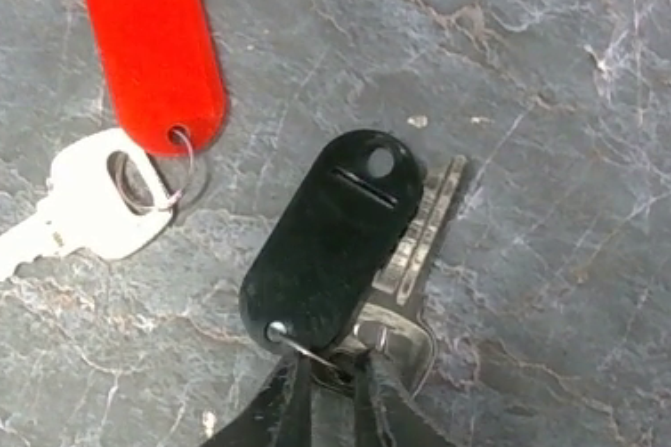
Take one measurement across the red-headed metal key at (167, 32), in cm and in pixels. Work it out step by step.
Physical span ≈ 2.2 cm
Opposite edges: (100, 50), (207, 22)
Span in pixels = √((207 − 100)² + (50 − 22)²) = 111 px
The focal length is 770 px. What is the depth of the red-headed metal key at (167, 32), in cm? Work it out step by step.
Distance from the camera = focal length × physical span / span in pixels = 770 × 2.2 / 111 = 15.3 cm
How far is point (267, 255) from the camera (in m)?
0.153
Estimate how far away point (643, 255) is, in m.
0.152
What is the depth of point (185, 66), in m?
0.154
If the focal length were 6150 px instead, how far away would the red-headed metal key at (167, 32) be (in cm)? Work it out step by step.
Distance from the camera = focal length × physical span / span in pixels = 6150 × 2.2 / 111 = 121.9 cm
